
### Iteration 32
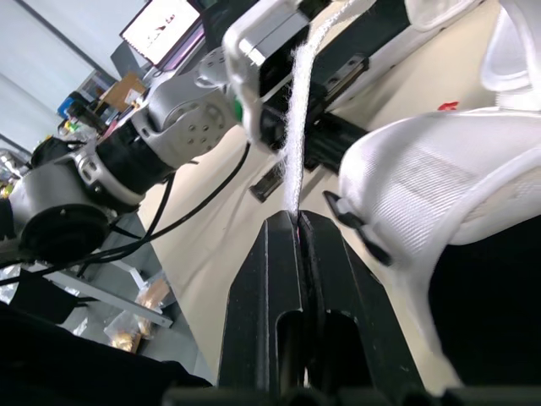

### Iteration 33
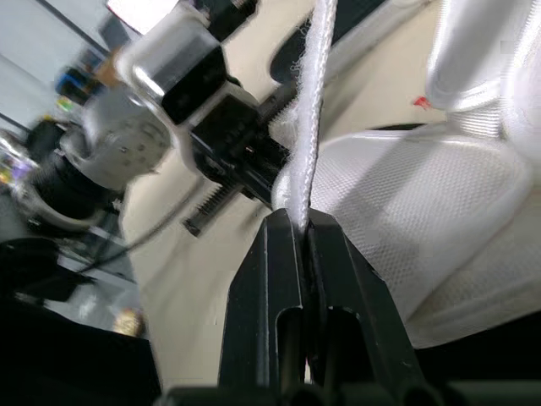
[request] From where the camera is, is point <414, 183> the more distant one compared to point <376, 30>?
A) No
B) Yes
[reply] A
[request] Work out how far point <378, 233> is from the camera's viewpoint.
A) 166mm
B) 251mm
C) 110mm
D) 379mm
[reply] C
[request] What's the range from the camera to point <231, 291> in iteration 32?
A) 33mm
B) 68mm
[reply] B
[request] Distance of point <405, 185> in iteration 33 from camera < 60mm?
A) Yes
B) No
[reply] B
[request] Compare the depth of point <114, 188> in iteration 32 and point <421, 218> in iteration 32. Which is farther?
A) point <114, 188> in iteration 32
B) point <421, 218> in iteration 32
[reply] A
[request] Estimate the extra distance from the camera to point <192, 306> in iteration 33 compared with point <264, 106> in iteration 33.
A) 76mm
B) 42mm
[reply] A
